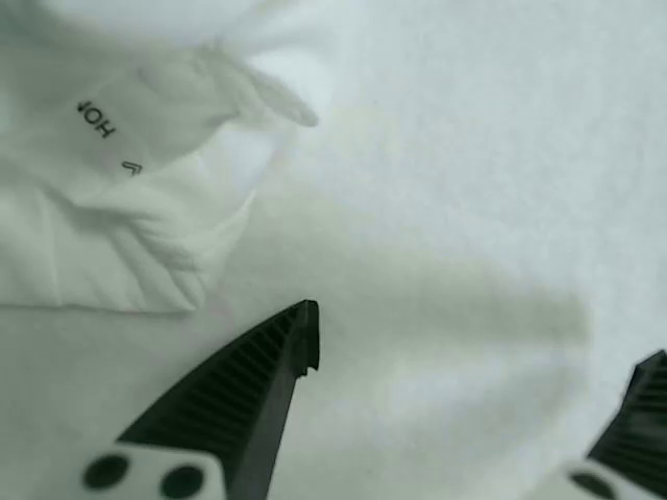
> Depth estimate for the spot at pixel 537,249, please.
Around 12.7 centimeters.
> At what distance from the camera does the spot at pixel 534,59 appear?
Around 12.1 centimeters.
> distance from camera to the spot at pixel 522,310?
Around 12.9 centimeters.
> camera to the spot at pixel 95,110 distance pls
Around 11.8 centimeters.
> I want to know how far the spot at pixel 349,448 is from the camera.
Around 13.5 centimeters.
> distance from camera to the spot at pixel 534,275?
Around 12.8 centimeters.
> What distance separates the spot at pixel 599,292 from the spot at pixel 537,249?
Around 2.1 centimeters.
